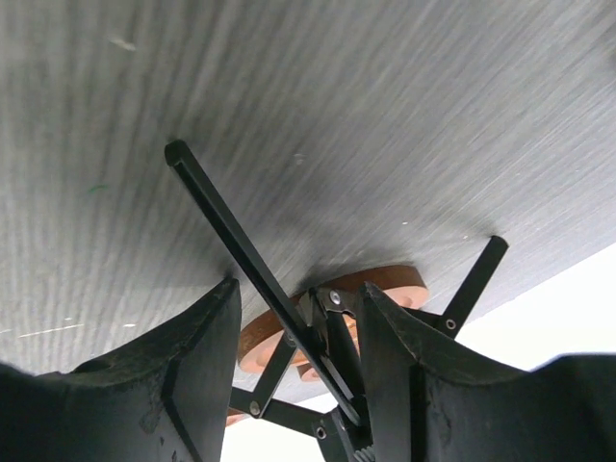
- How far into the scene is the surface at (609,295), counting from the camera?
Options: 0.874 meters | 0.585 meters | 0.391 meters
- 0.391 meters
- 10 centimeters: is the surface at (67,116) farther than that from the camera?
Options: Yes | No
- No
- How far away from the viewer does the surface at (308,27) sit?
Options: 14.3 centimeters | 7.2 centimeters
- 7.2 centimeters
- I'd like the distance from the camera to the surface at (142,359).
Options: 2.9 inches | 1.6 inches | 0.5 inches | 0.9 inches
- 2.9 inches
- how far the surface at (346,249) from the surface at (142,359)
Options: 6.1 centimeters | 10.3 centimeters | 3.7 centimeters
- 10.3 centimeters
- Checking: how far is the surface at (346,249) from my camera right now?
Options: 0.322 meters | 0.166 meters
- 0.166 meters
